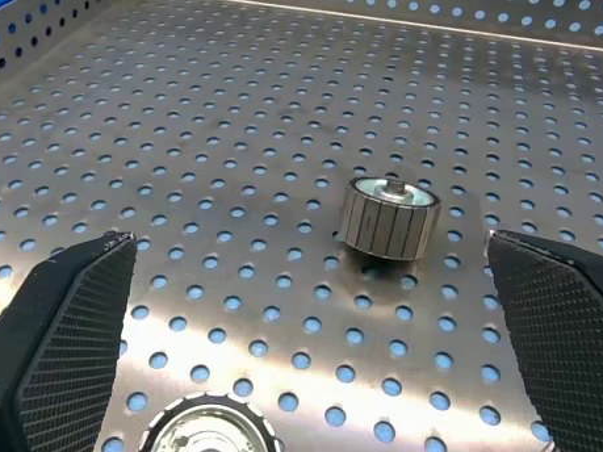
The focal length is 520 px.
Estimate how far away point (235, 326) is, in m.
0.196
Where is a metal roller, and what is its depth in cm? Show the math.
Position in the image: (388, 216)
Endpoints: (343, 207), (433, 229)
Size in the image = sqrt((433 - 343)**2 + (229 - 207)**2) = 93 px
True size ~ 3.5 cm
Distance from the camera = focal length * true size / size in the image = 520 * 3.5 / 93 = 19.6 cm
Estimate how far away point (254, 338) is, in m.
0.193
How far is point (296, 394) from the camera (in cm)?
17.6
